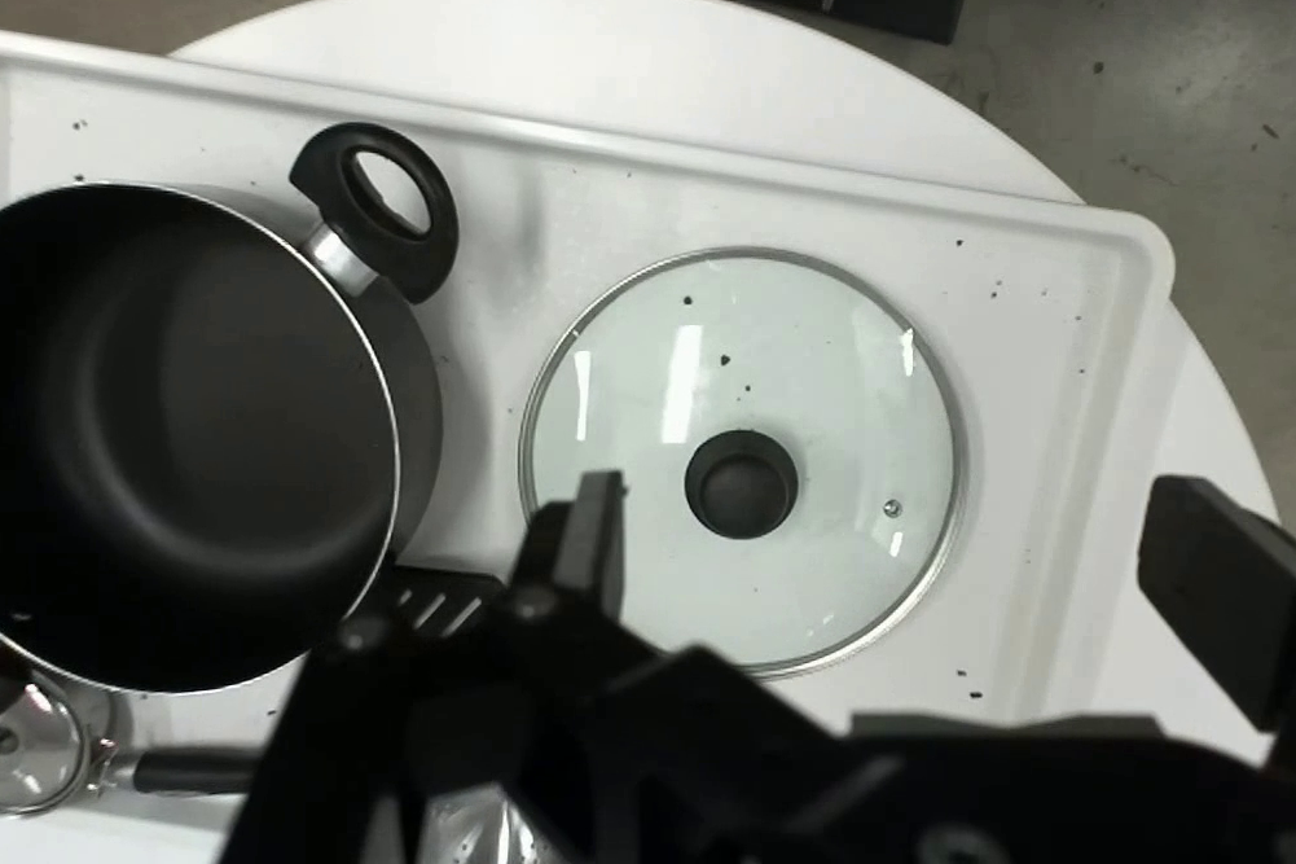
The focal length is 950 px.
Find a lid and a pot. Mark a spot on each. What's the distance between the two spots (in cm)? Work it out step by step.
Lid: at (738, 346), depth ≈ 52.3 cm
Pot: at (157, 437), depth ≈ 55.7 cm
Gap in the image plane ≈ 34.3 cm
Depth gap = 55.7 - 52.3 = 3.4 cm
Distance = sqrt(gap in the image plane^2 + depth gap^2) = sqrt(34.3^2 + 3.4^2) = 34.5 cm
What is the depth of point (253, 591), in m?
0.55
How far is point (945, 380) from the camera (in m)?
0.52
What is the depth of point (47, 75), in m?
0.51
